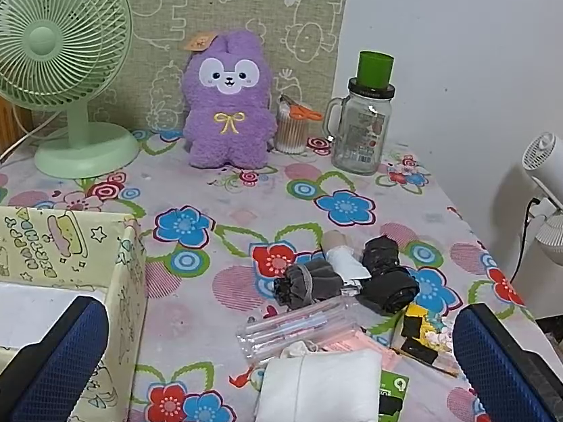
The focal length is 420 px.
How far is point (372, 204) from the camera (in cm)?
57.0
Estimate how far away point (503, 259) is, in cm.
99.3
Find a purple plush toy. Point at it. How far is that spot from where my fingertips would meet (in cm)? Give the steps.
Where the fingertips would meet: pixel (277, 289), depth: about 13.1 cm
Purple plush toy: pixel (230, 125), depth: about 59.3 cm
Forward = object depth - fingertip depth = 59.3 - 13.1 = 46.2 cm
Right of the fingertips: about -6.8 cm
Down from the fingertips: about -11.4 cm
Distance = sqrt(forward^2 + right^2 + down^2) = sqrt(46.2^2 + (-6.8)^2 + (-11.4)^2) = 48.1 cm
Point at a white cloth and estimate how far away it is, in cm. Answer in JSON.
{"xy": [328, 393], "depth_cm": 25.9}
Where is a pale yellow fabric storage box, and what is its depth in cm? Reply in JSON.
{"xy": [42, 247], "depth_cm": 32.3}
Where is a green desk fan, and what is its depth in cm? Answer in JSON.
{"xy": [50, 25], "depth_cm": 40.2}
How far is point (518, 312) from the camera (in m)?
0.392
